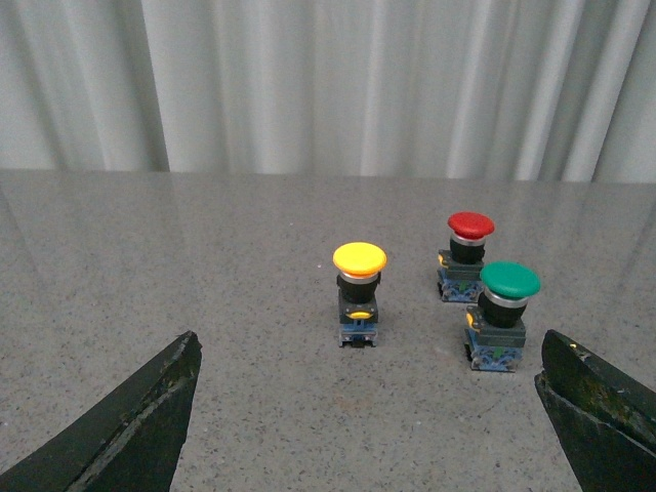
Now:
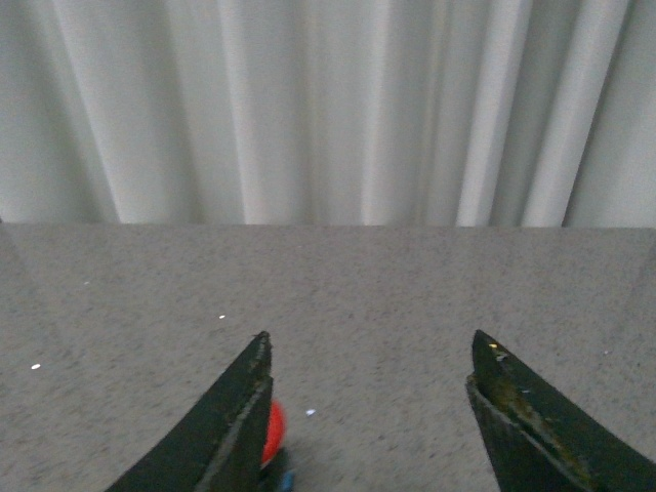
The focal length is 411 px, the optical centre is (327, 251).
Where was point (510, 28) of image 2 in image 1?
[569, 23]
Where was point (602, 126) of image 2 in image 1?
[626, 97]
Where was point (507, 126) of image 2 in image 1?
[559, 95]
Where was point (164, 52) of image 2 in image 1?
[316, 35]
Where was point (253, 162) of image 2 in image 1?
[374, 118]
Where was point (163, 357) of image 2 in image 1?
[349, 232]
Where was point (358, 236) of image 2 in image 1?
[444, 177]
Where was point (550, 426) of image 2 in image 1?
on the gripper
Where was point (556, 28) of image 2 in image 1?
[598, 24]
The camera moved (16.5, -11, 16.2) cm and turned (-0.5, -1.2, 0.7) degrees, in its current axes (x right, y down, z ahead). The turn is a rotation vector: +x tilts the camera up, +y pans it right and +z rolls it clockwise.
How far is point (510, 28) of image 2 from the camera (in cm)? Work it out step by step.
In image 1: (569, 23)
Lens distortion: small
Without the rotation = (569, 23) rotated by (0.5, 1.2, -0.7) degrees = (579, 12)
Shift in x = 579 - 510 = 69 px
Pixels from centre = 579 - 327 = 252 px
Depth = (focal length · move right - pixels from centre · move ahead) / shift = (411 · 16.5 - 252 · 16.2) / 69 = (6781.5 - 4082.4) / 69 = 2699.1 / 69 = 39.1 cm
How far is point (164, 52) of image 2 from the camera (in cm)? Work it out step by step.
In image 1: (316, 35)
Lens distortion: small
Without the rotation = (316, 35) rotated by (0.5, 1.2, -0.7) degrees = (322, 31)
Shift in x = 322 - 164 = 158 px
Pixels from centre = 322 - 327 = -5 px
Depth = (focal length · move right - pixels from centre · move ahead) / shift = (411 · 16.5 - (-5) · 16.2) / 158 = (6781.5 - (-81)) / 158 = 6862.5 / 158 = 43.4 cm
